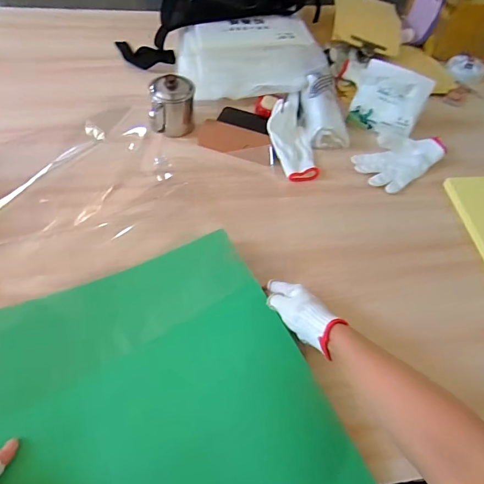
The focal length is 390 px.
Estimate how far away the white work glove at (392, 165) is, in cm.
90.1
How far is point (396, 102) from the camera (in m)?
0.884
